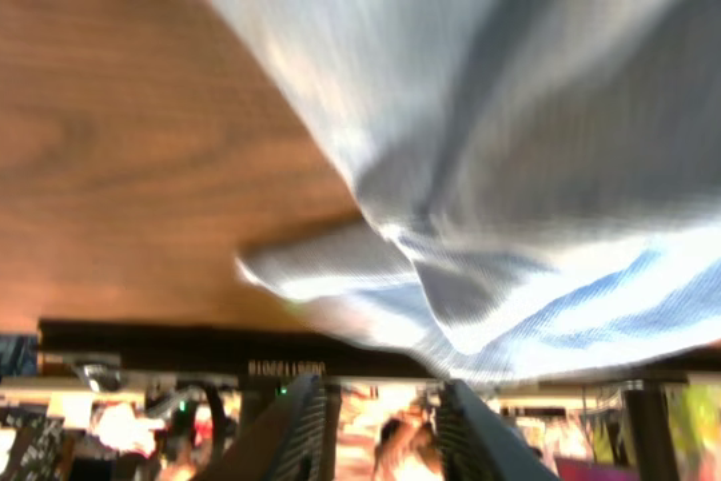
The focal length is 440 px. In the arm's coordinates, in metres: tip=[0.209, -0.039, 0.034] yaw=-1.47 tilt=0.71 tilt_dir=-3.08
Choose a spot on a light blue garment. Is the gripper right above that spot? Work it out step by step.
Light blue garment: at (562, 138)
Spot straight below the gripper: (387, 211)
Gap right in the image ≈ 0.032 m
Gap up in the image ≈ 0.035 m
Image right, in the arm's axes = (cos(yaw), sin(yaw)) = (cos(-1.47), sin(-1.47)) = (0.101, -0.995)
Image up, in the arm's axes = (-sin(yaw), cos(yaw)) = (0.995, 0.101)
Move = gap right · image right + gap up · image up = 0.032 · (0.101, -0.995) + 0.035 · (0.995, 0.101) = (0.038, -0.028) m
Goal = tip + move = (0.209, -0.039) + (0.038, -0.028) = (0.247, -0.067) m
Distance to move = √(0.038² + (-0.028)²) = 0.047 m
Lined up (within 0.02 m)? 0.047 ≥ 0.02, so no
